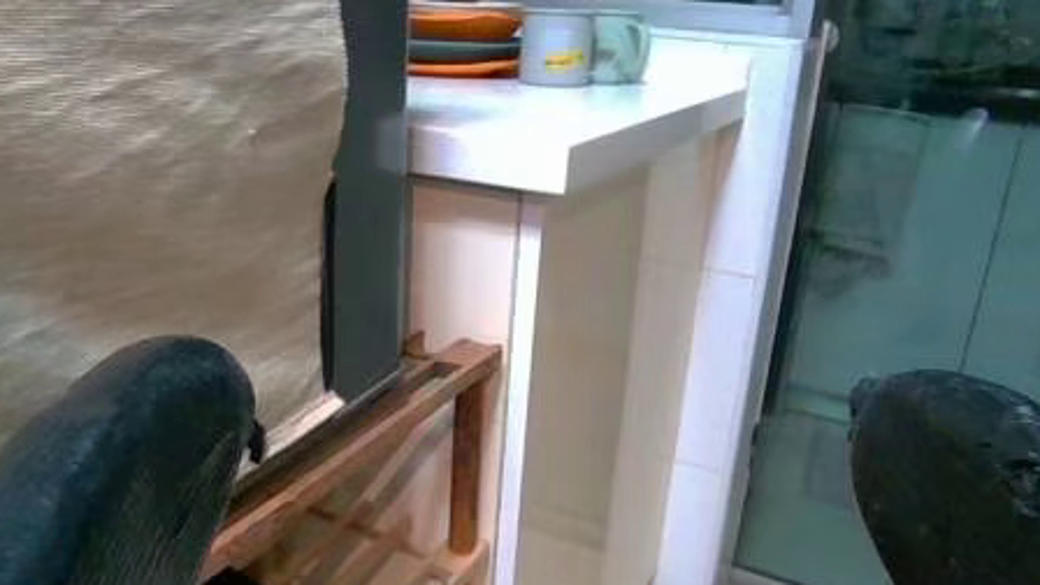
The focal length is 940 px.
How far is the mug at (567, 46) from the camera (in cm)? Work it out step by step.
Actual size ≈ 7.4 cm
Edge pixels: (523, 46), (593, 46)
Size in the image = 593 - 523 = 70 px
Depth = focal length × actual size / size in the image = 940 × 7.4 / 70 = 99.4 cm
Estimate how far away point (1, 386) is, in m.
0.350
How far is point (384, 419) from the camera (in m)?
0.628
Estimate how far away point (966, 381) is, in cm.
8.6
